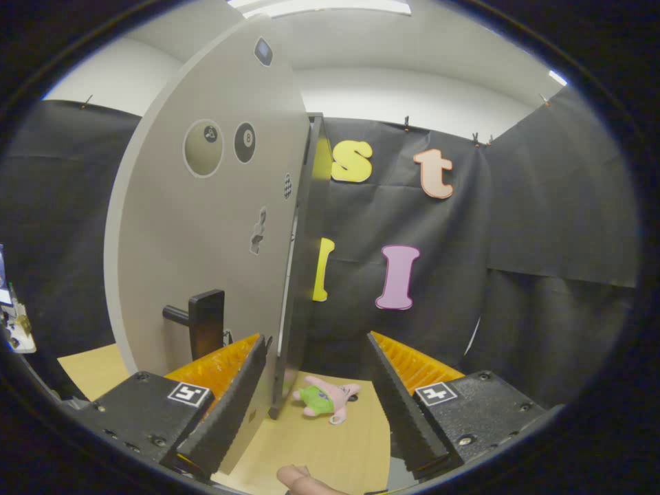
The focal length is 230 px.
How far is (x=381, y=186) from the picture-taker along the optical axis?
945 mm

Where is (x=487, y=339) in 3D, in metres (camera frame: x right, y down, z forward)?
(0.699, 0.442, 0.724)

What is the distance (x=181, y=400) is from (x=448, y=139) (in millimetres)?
1343

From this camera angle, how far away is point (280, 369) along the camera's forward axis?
0.45m

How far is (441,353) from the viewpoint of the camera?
2.889 ft

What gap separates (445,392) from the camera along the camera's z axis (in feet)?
0.22

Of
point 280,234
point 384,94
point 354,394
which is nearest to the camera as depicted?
point 280,234

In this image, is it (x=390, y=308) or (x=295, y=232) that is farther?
(x=390, y=308)

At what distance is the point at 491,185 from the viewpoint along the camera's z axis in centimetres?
87.4

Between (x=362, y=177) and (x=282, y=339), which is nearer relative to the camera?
(x=282, y=339)

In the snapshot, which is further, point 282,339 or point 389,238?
point 389,238

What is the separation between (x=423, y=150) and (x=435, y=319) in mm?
911

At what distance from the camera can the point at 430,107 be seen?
116.1cm

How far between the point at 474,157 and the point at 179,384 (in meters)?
1.34

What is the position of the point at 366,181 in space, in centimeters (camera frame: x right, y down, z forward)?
(16.4, -33.4, 95.6)

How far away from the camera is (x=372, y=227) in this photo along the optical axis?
0.94 meters

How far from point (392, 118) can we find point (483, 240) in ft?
3.10

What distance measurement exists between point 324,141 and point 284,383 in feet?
2.30

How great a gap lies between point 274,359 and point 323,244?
23.96 inches

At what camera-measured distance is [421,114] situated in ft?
3.76

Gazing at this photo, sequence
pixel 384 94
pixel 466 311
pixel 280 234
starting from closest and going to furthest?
pixel 280 234 → pixel 466 311 → pixel 384 94

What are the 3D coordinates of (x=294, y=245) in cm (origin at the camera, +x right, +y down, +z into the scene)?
(-7.0, -0.4, 44.1)

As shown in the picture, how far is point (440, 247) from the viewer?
35.60 inches
